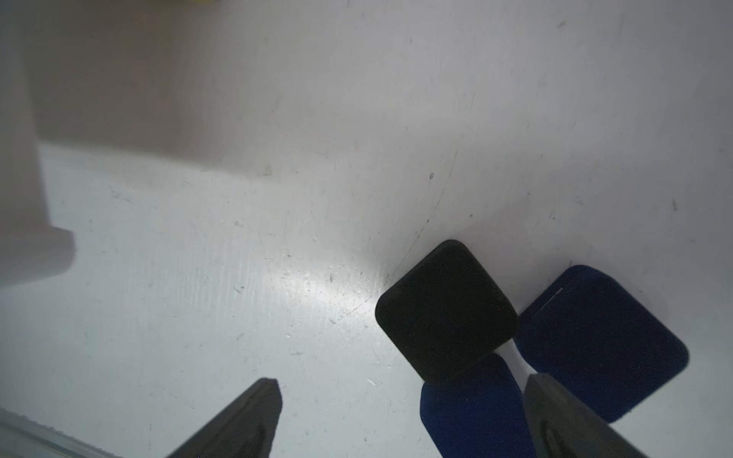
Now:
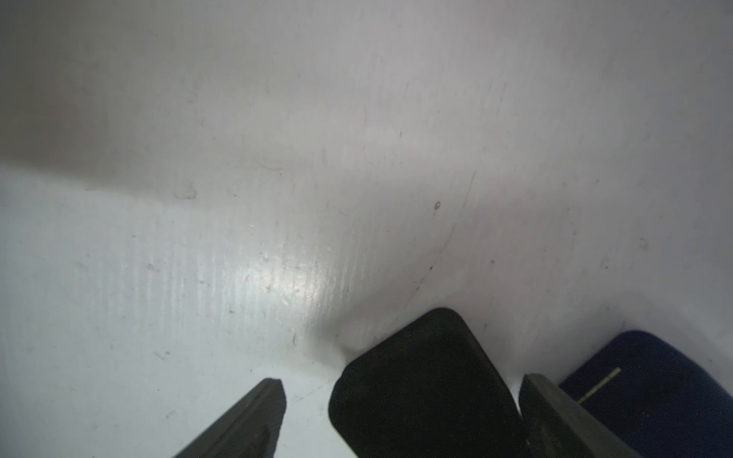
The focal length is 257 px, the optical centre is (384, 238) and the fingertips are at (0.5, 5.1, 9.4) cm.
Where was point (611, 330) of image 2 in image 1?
[562, 266]
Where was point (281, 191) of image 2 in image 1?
[327, 168]
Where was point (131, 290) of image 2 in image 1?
[222, 240]
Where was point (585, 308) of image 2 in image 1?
[540, 250]
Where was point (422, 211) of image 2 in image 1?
[421, 180]
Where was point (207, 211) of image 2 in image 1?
[278, 183]
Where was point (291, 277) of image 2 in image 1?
[331, 228]
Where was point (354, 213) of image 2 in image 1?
[375, 182]
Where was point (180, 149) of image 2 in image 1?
[263, 143]
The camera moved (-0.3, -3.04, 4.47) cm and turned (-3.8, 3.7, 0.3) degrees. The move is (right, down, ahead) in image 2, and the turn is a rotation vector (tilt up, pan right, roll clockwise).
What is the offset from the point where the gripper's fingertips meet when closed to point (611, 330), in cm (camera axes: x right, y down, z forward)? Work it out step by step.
Same point in image 1: (562, 266)
Lens distortion: small
Without the rotation = (562, 266) rotated by (3.8, -3.7, -0.3) degrees = (538, 247)
Disparity in y = 247 - 330 = -83 px
Pixels from centre = 247 - 238 = 9 px
Depth = (focal length × move down - pixels from centre × move ahead) / disparity = (257 × (-3.04) - 9 × 4.47) / (-83) = (-781.28 - 40.23) / (-83) = -821.51 / (-83) = 9.9 cm
Right of the camera ≈ 8.7 cm
Down from the camera ≈ 3.3 cm
From the fingertips = (right, down, depth) - fingertips = (8.7, 3.3, 9.9) - (0.5, 5.1, 9.4) = (8.2, -1.8, 0.5) cm
Between the fingers? no
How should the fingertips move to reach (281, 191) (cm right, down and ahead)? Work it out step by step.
Same point in image 1: (327, 168)
Lens distortion: small, but non-square pixels can throw off triangulation
Depth ≈ 9.9 cm
Right of the camera = (x - centre x) × depth / focal length = (281 - 384) × 9.9 / 257 = -4.0 cm
Down from the camera = (y - centre y) × depth / focal length = (191 - 238) × 9.9 / 257 = -1.8 cm
From the fingertips = (right, down, depth) - fingertips = (-4.0, -1.8, 9.9) - (0.5, 5.1, 9.4) = (-4.5, -6.9, 0.5) cm
Between the fingers? no
